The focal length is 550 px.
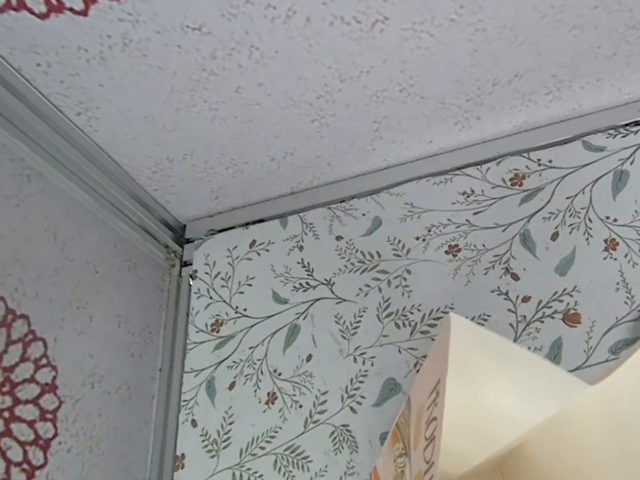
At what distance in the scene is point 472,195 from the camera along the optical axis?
548mm

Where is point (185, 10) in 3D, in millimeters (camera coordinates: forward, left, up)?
(487, 104, 171)

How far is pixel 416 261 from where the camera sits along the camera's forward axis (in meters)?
0.539

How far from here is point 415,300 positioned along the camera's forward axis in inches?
20.43

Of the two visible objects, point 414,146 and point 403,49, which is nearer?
point 403,49

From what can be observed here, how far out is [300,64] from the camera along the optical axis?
52.6cm

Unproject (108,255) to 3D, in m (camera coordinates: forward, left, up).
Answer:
(0.640, 0.223, -0.020)

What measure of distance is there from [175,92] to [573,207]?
0.386 m

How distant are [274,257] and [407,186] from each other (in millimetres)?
160

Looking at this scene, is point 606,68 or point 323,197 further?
point 323,197

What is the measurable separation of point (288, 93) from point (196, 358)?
10.58 inches

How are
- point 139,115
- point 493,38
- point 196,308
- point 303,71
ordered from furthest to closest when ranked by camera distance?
point 196,308
point 139,115
point 303,71
point 493,38

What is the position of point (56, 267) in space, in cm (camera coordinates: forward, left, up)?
(57.1, 24.7, -2.9)

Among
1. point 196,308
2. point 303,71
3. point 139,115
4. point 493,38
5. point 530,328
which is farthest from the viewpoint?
point 196,308

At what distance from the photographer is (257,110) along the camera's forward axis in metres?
0.571

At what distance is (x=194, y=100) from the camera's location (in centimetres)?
56.3

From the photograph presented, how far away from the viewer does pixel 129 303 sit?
25.61 inches

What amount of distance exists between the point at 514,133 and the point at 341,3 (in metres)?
0.228

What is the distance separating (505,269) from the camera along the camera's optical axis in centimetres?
49.6

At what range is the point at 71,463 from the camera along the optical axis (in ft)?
1.731

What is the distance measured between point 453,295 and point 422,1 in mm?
239

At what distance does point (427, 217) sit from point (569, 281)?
15.4 centimetres
